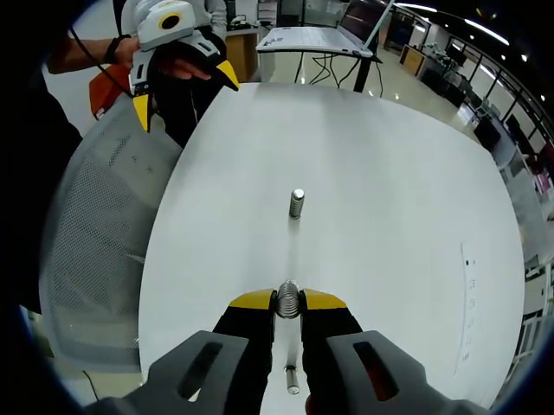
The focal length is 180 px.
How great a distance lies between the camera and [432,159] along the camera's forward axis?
1.065 ft

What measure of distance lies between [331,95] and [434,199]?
0.36m

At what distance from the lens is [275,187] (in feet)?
0.90

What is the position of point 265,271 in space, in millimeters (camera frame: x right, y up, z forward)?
(-24, -76, 219)

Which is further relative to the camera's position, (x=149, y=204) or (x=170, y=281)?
(x=149, y=204)

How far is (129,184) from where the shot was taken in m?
0.23

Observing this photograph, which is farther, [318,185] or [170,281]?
[318,185]

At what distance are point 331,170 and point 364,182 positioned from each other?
6.1cm

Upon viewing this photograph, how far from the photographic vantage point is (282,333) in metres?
0.19

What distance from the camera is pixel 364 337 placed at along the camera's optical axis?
53 mm

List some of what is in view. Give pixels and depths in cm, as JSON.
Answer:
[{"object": "small spring", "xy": [288, 300], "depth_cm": 10.6}]

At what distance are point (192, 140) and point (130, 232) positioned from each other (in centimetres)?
21.7

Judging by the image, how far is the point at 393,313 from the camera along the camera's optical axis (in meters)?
0.19

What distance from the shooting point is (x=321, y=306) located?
0.279 ft

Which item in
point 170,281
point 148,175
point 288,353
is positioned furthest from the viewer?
point 148,175

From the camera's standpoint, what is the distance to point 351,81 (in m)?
1.88

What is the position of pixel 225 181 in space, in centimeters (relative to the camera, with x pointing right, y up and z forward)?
(-9.3, 4.8, 27.6)

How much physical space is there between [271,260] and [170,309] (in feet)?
0.53
